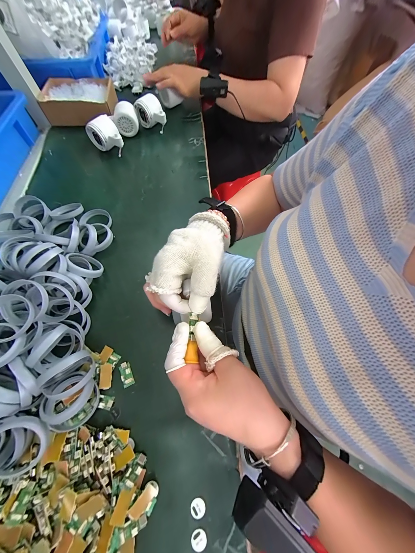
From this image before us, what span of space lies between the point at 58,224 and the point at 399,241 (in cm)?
50.6

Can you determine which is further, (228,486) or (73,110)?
(73,110)

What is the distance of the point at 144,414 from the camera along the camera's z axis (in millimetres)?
256

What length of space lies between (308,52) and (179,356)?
0.783 metres

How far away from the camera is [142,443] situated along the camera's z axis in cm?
24.4

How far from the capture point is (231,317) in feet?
1.302

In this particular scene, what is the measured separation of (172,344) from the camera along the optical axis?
0.200m

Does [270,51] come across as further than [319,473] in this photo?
Yes

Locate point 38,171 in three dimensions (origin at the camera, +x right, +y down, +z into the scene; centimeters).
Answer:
(-40.2, -24.9, 45.1)

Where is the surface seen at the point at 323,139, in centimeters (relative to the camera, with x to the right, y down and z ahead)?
(13.7, -16.3, 22.5)

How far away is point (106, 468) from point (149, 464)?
0.167 feet

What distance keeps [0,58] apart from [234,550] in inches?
38.94

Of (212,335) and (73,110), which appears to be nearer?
(212,335)

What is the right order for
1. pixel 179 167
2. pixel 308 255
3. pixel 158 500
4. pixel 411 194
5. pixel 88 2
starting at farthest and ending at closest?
pixel 88 2, pixel 179 167, pixel 158 500, pixel 308 255, pixel 411 194

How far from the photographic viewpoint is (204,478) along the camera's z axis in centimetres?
23.4

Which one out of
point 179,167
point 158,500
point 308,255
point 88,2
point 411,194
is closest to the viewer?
point 411,194

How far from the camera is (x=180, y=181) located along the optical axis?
0.445 meters

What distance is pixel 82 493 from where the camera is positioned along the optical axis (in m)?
0.216

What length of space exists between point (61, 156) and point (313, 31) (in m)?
0.705

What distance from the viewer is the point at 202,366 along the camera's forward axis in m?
0.221

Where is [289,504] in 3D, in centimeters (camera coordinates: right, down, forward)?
(6.3, 17.4, 14.4)

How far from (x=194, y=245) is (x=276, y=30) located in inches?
26.62

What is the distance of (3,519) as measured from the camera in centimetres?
20.9
